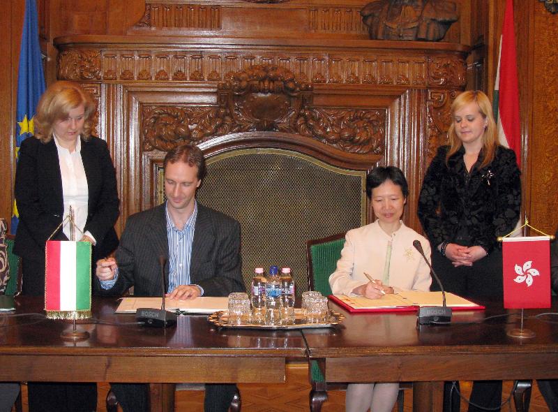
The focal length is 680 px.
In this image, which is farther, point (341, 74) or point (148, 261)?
point (341, 74)

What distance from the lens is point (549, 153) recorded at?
168 inches

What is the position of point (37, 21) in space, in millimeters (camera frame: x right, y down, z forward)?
(-1434, -1094, 4008)

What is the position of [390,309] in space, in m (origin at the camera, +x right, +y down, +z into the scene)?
(0.38, 0.35, 2.29)

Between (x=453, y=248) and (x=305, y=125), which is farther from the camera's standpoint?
(x=305, y=125)

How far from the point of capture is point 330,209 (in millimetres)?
4438

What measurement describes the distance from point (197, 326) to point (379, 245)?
1108 mm

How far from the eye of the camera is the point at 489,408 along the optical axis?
2762 millimetres

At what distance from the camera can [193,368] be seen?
1.76 meters

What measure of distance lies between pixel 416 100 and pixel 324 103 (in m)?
0.58

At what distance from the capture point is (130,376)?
176cm

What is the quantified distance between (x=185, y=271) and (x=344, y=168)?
1966 millimetres

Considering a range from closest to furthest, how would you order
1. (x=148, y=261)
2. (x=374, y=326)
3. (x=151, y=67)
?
(x=374, y=326), (x=148, y=261), (x=151, y=67)

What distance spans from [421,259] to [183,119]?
198 cm

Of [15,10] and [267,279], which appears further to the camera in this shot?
[15,10]

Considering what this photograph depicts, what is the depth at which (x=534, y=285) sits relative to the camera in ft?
6.60

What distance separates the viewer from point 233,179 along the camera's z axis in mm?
4379

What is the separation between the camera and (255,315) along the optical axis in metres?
2.07

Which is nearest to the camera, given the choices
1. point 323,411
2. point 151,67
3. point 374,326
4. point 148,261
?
point 374,326

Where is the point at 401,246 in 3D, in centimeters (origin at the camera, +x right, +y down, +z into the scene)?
(52, 17, 289)

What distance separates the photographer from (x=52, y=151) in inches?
121

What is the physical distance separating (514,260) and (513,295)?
10 centimetres

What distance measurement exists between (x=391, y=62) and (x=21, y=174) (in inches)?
93.1
